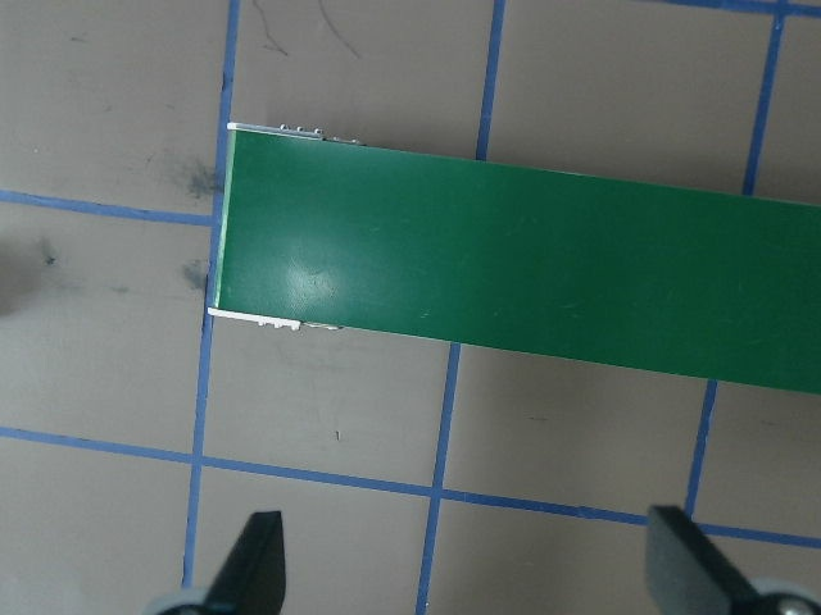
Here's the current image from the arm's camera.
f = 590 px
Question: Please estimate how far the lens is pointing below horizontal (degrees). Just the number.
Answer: 83

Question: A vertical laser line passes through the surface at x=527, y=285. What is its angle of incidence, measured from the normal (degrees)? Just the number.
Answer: 1

